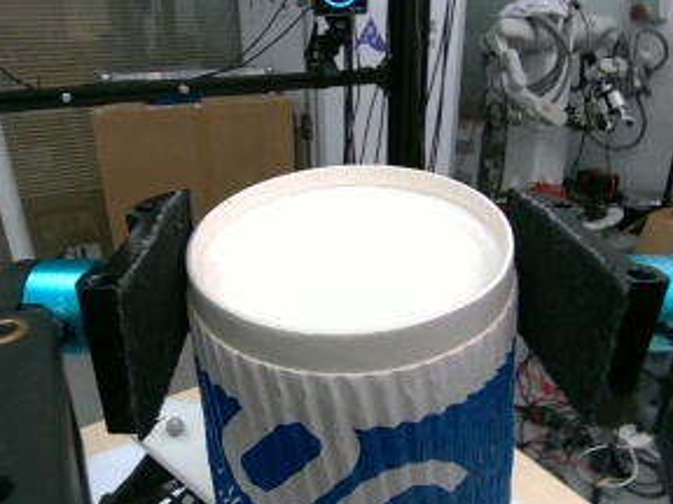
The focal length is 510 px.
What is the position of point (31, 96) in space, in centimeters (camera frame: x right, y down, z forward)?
(-61.0, -31.1, 97.8)

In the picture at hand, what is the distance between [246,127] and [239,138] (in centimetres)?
5.1

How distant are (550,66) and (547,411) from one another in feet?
6.776

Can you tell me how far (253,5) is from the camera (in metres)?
2.337

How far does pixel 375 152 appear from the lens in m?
1.494

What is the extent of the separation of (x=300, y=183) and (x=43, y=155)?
91.34 inches

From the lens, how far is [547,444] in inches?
59.53

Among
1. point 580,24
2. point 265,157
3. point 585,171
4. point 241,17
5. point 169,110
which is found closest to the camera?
point 169,110

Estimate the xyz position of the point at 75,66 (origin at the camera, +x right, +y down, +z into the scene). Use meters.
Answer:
(-1.101, -0.787, 2.079)

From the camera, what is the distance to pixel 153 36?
7.268 feet

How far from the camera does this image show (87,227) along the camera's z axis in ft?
7.365

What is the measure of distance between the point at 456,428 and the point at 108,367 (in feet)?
0.176

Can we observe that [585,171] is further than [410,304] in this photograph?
Yes

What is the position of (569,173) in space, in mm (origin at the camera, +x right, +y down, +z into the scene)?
(1528, -517, 3427)

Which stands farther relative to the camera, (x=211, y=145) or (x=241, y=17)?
(x=241, y=17)

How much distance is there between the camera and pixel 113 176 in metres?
1.752

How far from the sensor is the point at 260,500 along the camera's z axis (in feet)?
0.278

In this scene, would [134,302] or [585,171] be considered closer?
[134,302]

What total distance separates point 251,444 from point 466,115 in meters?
3.292

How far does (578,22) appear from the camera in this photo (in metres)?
2.882

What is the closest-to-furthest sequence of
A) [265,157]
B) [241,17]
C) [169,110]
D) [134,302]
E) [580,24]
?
[134,302] → [169,110] → [265,157] → [241,17] → [580,24]

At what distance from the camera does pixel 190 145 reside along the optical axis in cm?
182.6

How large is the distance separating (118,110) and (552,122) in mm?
2169
